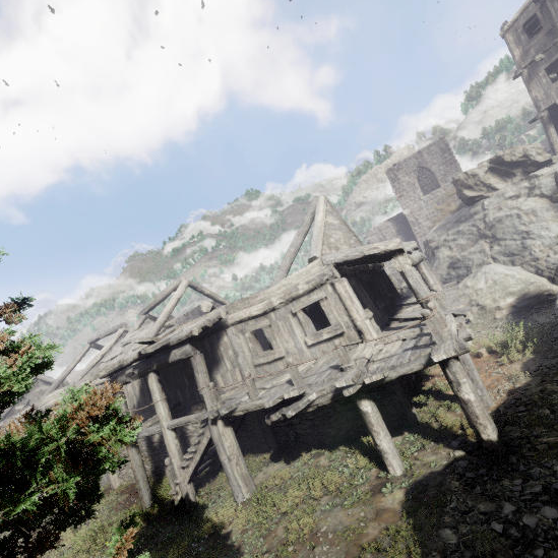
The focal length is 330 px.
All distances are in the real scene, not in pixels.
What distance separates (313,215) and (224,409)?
9096 millimetres

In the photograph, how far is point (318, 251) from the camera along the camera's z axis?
1096 centimetres

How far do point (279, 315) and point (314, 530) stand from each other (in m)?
6.21

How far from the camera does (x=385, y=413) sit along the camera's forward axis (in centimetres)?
986

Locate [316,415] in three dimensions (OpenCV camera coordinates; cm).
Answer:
(126, 462, 1088)

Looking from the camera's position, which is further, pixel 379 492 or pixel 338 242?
pixel 338 242

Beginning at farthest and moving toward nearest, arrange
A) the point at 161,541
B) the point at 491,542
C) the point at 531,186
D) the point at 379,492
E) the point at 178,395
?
the point at 531,186, the point at 178,395, the point at 161,541, the point at 379,492, the point at 491,542

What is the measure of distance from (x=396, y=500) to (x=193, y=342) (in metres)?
7.20

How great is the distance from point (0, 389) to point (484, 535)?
6793 mm

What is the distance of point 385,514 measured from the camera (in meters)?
6.53

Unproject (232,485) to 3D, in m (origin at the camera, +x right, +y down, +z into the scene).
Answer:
(-1.43, 6.31, 9.70)

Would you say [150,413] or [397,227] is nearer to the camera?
[150,413]

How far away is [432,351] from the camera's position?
686 centimetres

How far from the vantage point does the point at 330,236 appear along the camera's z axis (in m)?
13.3

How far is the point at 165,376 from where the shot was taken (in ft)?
46.6

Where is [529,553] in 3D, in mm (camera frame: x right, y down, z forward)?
(3585, 3943, 4590)

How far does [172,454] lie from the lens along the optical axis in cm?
1094

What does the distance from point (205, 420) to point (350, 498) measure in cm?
488

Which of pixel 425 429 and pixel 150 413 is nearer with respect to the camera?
pixel 425 429

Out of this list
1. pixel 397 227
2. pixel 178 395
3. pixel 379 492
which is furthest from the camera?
pixel 397 227

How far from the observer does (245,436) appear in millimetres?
12183

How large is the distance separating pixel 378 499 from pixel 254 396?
396 centimetres

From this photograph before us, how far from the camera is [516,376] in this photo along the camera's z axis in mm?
9254
